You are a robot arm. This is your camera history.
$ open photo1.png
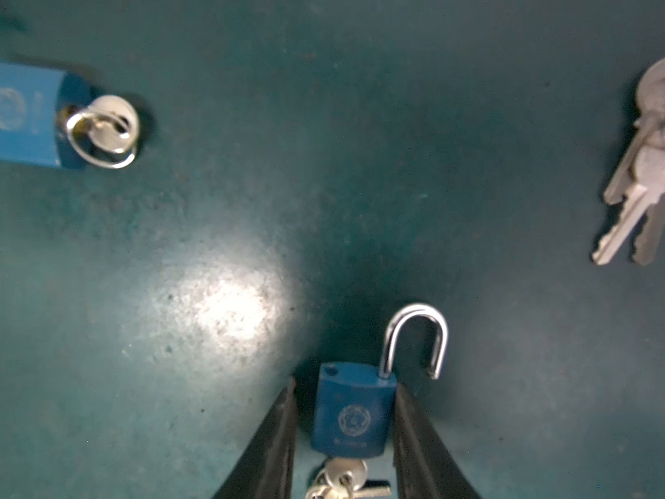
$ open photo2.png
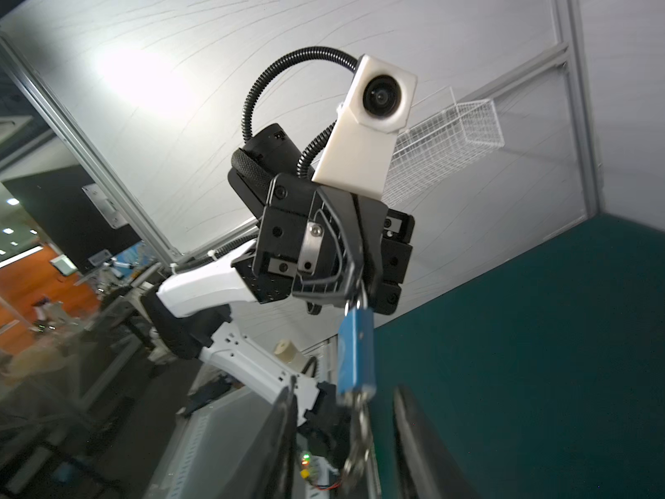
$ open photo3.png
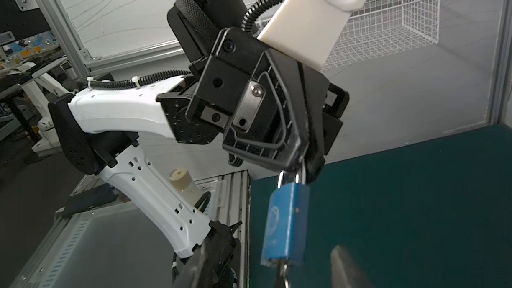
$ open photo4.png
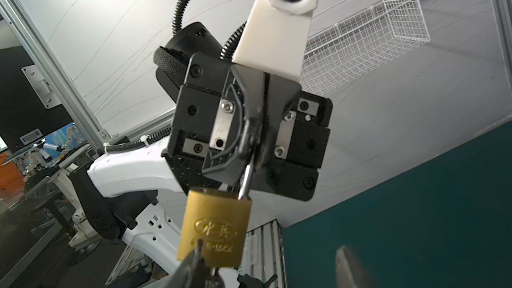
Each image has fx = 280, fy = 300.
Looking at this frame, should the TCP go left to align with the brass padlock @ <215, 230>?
yep

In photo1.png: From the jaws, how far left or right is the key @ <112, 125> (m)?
left: 0.07 metres

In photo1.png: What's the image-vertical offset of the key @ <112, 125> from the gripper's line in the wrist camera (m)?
up: 0.08 metres

